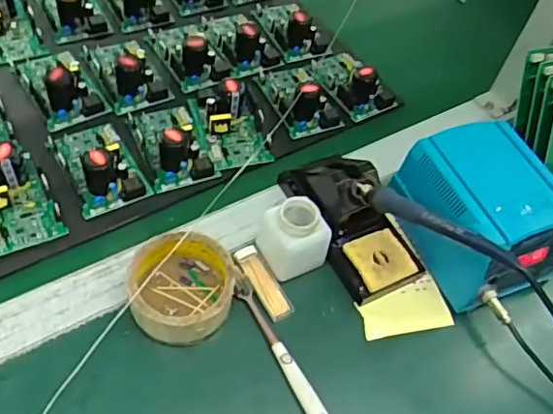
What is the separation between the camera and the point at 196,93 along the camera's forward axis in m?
0.66

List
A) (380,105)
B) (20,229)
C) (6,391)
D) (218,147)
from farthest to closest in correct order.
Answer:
(380,105) → (218,147) → (20,229) → (6,391)

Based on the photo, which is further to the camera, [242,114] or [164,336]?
[242,114]

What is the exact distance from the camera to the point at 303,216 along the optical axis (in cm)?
54.9

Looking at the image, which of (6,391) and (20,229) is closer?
(6,391)

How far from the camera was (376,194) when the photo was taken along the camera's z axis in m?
0.49

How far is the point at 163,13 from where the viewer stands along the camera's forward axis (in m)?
0.73

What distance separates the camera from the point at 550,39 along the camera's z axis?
2.105 feet

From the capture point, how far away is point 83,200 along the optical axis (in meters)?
0.54

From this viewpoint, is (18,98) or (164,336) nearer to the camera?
(164,336)

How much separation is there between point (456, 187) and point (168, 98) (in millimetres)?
344

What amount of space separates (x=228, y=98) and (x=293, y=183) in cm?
13.4

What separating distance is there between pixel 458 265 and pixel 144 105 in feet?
1.26

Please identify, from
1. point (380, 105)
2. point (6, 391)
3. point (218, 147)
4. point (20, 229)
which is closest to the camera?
point (6, 391)

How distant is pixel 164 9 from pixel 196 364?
489mm

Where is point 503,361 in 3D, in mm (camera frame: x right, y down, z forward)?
(209, 143, 509)

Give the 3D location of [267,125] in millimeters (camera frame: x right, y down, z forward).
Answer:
(-10, -96, 652)

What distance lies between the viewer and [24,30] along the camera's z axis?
68.1cm

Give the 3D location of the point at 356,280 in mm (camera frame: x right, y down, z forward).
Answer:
(76, 69, 524)

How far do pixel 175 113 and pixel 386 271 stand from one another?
0.979 ft

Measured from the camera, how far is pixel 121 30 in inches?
28.46

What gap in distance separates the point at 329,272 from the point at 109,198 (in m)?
0.23

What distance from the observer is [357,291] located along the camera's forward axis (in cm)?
51.3
